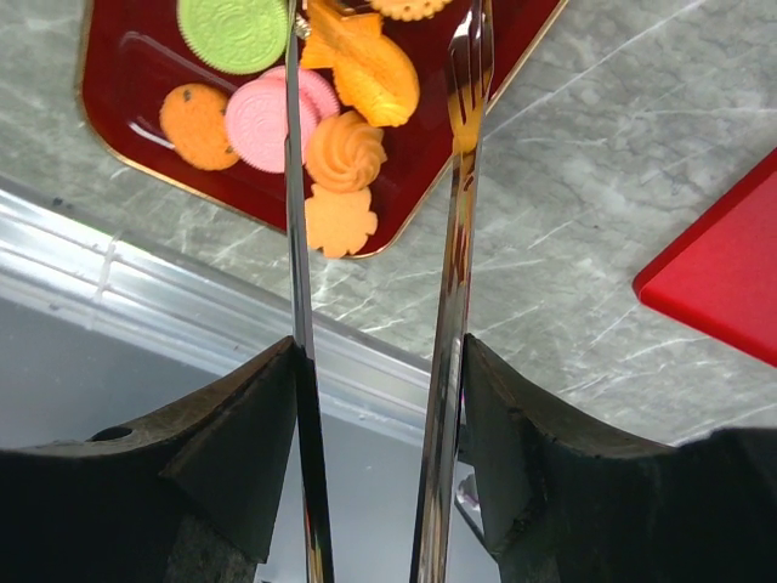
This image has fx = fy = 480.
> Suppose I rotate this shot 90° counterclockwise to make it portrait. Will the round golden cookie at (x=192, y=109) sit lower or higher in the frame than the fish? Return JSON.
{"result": "lower"}
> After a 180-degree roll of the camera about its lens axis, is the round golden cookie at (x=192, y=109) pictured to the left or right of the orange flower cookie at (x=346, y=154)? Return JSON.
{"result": "right"}
